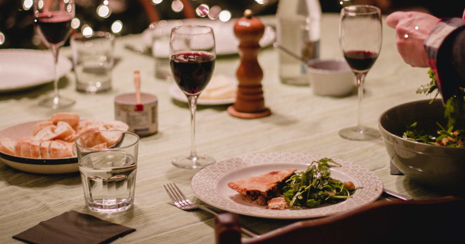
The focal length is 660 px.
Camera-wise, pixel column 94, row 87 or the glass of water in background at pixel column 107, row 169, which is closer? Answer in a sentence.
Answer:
Comparing how far pixel column 94, row 87 and the glass of water in background at pixel column 107, row 169 are from the camera, the nearer is the glass of water in background at pixel column 107, row 169.
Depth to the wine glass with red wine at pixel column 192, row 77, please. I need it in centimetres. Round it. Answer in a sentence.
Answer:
In this image, the depth of the wine glass with red wine at pixel column 192, row 77 is roughly 95 cm.
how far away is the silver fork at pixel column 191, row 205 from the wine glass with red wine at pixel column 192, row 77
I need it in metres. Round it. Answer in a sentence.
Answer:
The distance separating the wine glass with red wine at pixel column 192, row 77 and the silver fork at pixel column 191, row 205 is roughly 0.21 m.
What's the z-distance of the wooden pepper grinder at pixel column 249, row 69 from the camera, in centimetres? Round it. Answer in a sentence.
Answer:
The wooden pepper grinder at pixel column 249, row 69 sits 118 cm from the camera.
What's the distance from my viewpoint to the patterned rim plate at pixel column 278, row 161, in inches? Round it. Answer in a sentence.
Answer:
The distance between the lens and the patterned rim plate at pixel column 278, row 161 is 36 in.
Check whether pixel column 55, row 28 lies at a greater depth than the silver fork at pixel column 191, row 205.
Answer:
yep
